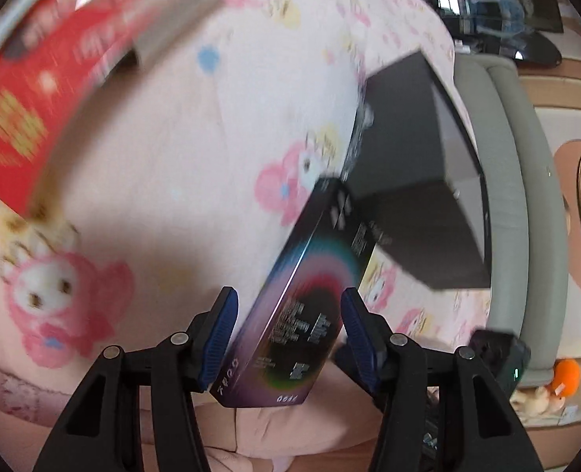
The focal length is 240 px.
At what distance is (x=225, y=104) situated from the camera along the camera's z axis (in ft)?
0.390

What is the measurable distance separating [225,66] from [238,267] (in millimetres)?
121

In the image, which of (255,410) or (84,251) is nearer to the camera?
(84,251)

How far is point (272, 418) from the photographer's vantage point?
0.579ft

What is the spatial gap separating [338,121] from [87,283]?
0.221 metres

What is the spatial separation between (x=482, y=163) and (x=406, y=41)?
0.505 meters

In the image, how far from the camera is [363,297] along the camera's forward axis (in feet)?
0.849

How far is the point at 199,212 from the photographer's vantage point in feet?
0.383

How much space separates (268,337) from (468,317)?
620 mm

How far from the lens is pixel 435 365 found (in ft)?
0.203

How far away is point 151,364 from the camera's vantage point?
0.205 feet

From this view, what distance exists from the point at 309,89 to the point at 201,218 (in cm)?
13.5

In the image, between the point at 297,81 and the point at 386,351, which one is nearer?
the point at 386,351

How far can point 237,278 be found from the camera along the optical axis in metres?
0.138

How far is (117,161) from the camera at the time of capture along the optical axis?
83 millimetres

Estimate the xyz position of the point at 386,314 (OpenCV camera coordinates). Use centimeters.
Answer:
(13.2, 10.9, 30.4)

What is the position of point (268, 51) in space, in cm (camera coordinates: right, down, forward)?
(-1.5, -13.2, 13.6)

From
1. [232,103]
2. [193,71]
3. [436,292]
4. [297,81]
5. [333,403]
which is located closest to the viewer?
[193,71]

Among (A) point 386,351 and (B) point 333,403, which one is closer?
(A) point 386,351

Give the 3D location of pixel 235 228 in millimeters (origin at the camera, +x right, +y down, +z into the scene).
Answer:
(-31, -4, 134)

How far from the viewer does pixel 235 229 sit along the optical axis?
133 millimetres

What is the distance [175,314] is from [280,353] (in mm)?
78

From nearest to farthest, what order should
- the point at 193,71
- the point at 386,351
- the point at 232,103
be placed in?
the point at 386,351, the point at 193,71, the point at 232,103
